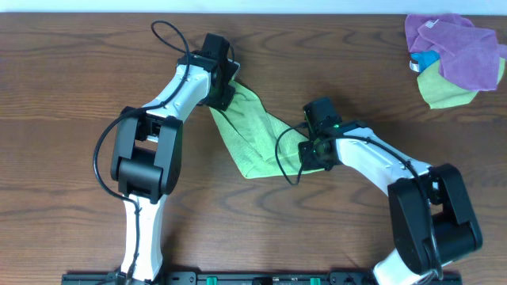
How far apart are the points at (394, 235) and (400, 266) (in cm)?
10.0
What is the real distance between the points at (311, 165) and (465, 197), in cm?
38.9
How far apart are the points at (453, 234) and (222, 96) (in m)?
0.584
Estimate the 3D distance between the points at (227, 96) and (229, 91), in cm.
1.4
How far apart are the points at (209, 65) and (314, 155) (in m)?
0.305
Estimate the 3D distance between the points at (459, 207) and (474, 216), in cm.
2.2
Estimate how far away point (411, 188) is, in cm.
45.8
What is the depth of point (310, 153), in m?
0.832
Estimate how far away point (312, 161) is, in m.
0.828
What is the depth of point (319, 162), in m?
0.815
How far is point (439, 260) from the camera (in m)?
0.458
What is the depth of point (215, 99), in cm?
86.0
